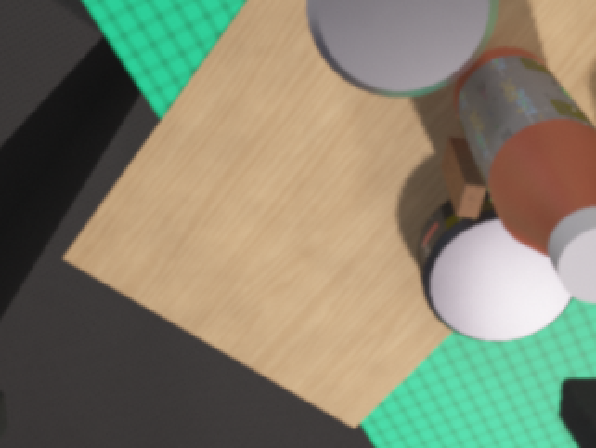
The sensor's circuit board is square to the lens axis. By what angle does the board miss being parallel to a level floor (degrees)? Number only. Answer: 30
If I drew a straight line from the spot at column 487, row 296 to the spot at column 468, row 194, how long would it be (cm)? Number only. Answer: 7.8
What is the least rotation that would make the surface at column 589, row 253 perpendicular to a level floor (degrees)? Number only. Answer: 90
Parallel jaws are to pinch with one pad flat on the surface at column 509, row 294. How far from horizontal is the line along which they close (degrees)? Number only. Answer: 90
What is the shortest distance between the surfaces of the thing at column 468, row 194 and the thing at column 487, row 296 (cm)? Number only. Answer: 1.2
